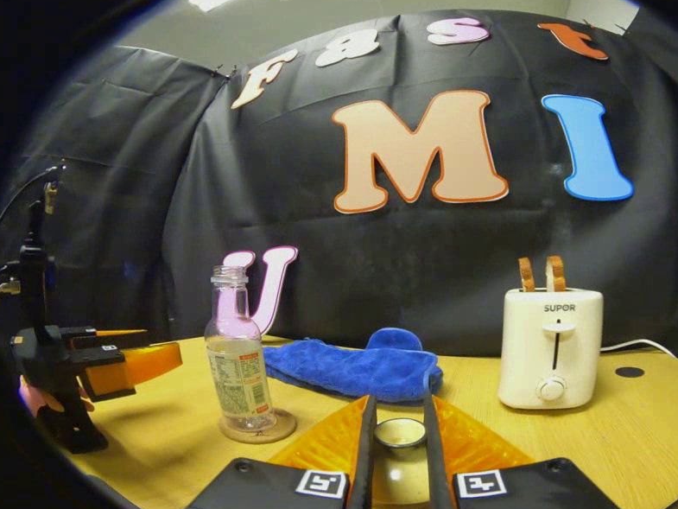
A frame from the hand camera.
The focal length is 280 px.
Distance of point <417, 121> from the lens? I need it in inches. 22.4 inches
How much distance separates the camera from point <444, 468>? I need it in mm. 59 millimeters
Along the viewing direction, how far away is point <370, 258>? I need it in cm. 62.7 centimeters
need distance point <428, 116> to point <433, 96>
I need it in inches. 3.0 inches
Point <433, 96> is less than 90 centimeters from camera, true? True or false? True
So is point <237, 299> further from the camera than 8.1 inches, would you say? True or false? True
